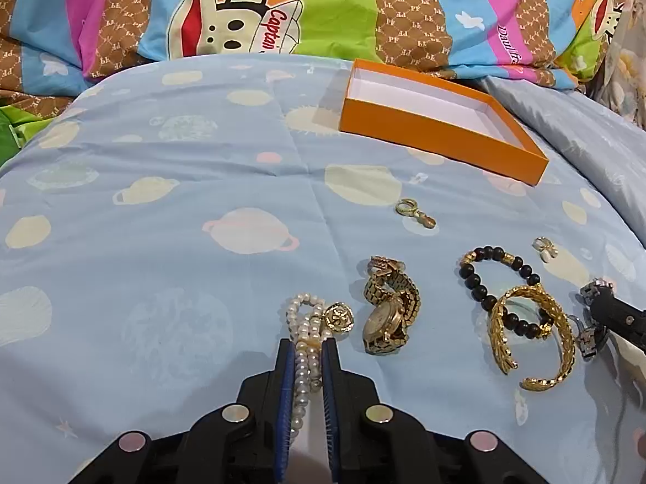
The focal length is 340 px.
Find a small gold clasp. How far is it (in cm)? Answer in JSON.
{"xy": [414, 213], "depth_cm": 21.3}
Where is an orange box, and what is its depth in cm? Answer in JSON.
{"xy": [439, 136], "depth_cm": 27.1}
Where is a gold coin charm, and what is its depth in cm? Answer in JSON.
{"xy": [339, 316], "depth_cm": 15.0}
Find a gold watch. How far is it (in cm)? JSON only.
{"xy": [389, 307], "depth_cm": 14.5}
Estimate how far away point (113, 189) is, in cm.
20.0
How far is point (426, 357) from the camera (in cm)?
14.3
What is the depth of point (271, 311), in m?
0.15
